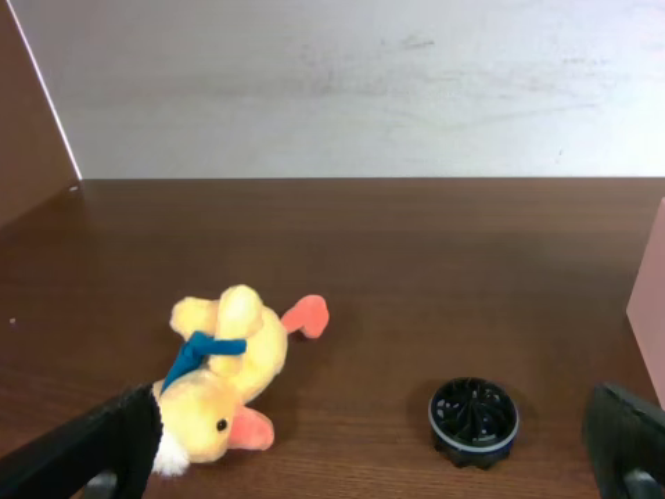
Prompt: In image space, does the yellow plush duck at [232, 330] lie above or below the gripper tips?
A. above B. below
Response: A

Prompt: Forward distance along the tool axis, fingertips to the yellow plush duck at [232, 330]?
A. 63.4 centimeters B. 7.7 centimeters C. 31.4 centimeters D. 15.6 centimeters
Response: D

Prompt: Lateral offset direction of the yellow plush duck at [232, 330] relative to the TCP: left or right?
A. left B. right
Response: A

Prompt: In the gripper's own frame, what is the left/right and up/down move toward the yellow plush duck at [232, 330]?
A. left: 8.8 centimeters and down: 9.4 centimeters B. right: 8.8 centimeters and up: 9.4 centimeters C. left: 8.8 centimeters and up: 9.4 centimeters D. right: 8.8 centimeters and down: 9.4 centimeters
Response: A

